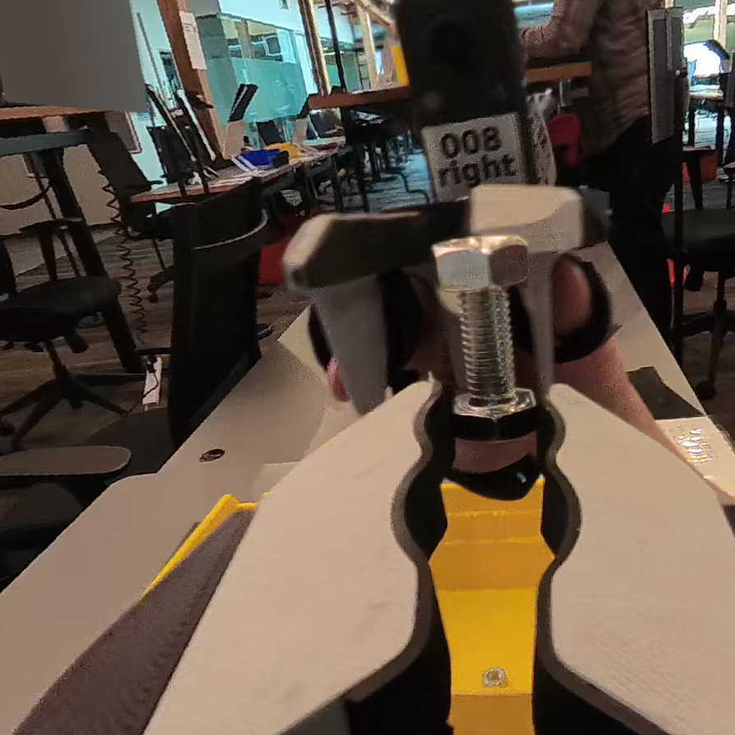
camera distance difference the surface at column 722, row 248 vs the surface at column 557, row 217:
187 centimeters
camera distance difference the surface at column 692, row 412 vs the nut at column 491, row 403:
68 centimeters
the silver bolt at column 483, row 333-to-yellow bin at column 487, row 628 depth gap:
38 centimeters
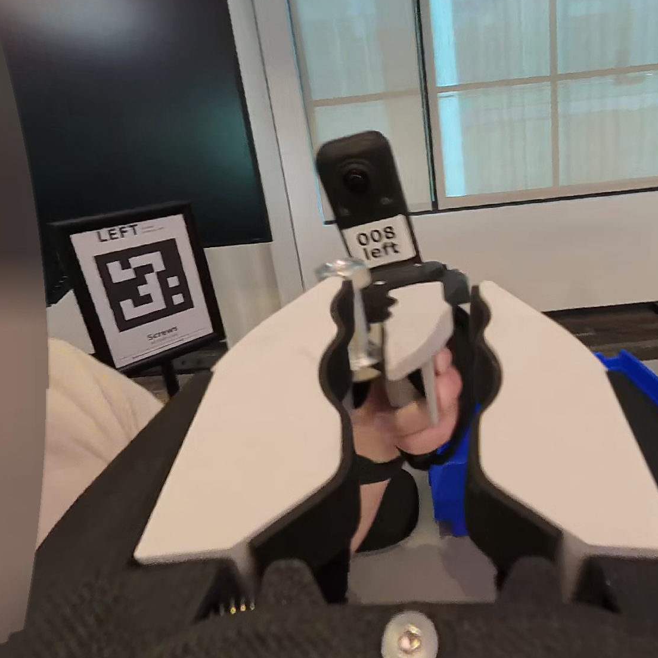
camera distance difference the surface at column 207, row 123 vs the surface at column 228, row 505:
140 centimeters
